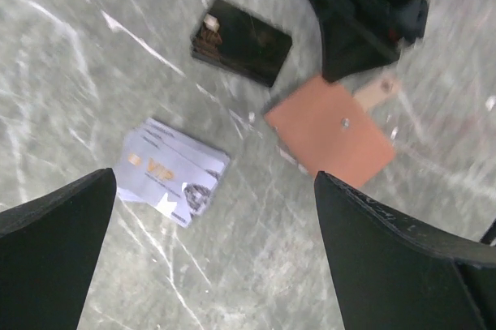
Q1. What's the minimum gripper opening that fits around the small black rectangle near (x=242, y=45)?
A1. 2.3 inches, roughly.

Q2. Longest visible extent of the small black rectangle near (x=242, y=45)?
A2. Around 3.5 inches long.

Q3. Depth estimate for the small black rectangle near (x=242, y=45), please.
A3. I'd say 13.3 inches.

